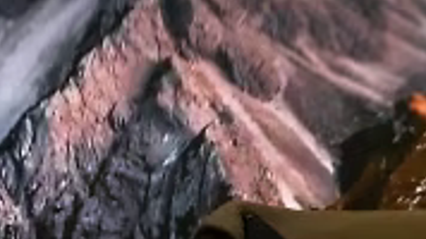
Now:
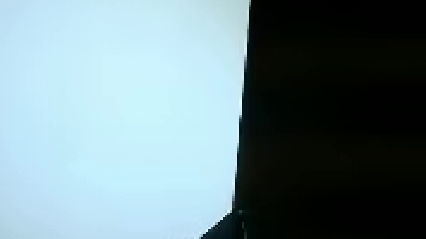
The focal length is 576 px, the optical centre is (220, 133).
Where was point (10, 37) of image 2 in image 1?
out of view
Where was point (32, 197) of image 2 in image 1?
out of view
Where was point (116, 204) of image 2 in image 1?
out of view
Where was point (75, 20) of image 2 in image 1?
out of view
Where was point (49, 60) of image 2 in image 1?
out of view
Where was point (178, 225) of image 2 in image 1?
out of view
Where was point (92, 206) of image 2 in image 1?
out of view
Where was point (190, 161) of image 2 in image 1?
out of view
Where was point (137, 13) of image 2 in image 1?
out of view
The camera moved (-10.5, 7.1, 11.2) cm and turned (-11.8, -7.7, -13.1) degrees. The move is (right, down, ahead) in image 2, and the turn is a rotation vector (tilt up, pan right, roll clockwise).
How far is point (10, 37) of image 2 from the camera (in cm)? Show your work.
Match in image 1: out of view, so can't triangulate
Depth ~ 33.5 cm
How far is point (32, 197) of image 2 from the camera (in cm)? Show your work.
Match in image 1: out of view, so can't triangulate
Depth ~ 33.1 cm
